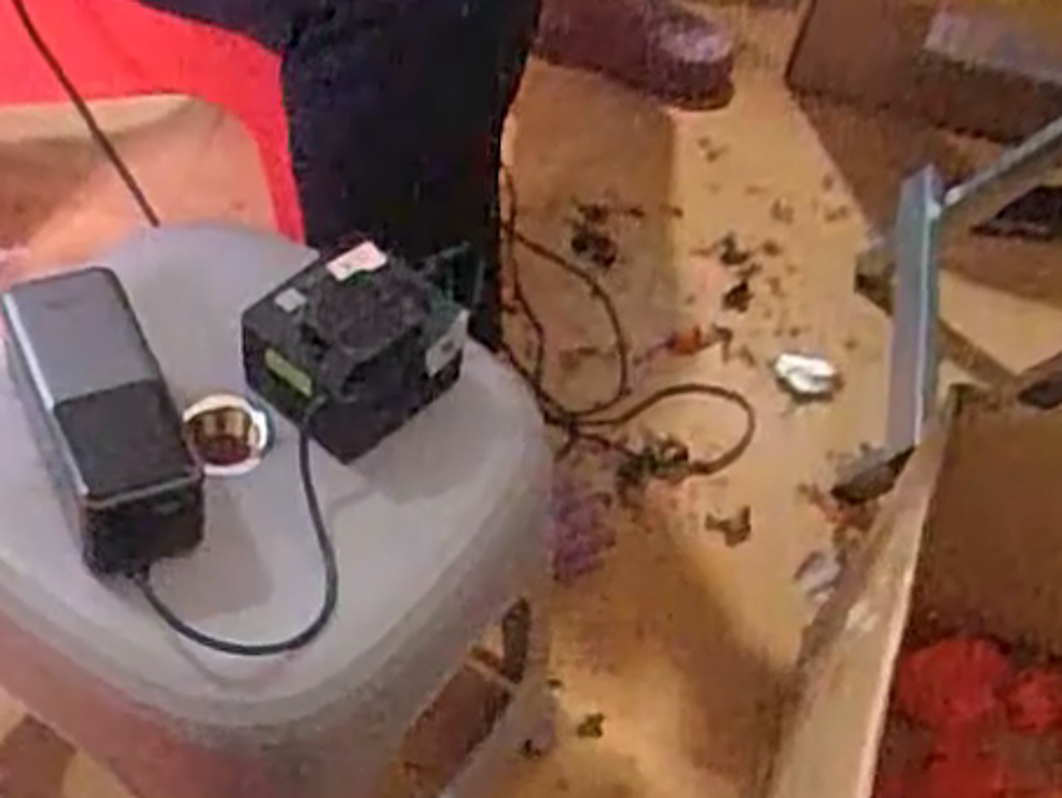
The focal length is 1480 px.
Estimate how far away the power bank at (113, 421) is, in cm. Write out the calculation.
Opposite edges: (44, 276), (160, 562)
Actual size: about 13.1 cm
Size in the image = sqrt((160 - 44)^2 + (562 - 276)^2) = 309 px
Distance from the camera = focal length * actual size / size in the image = 1480 * 13.1 / 309 = 62.7 cm
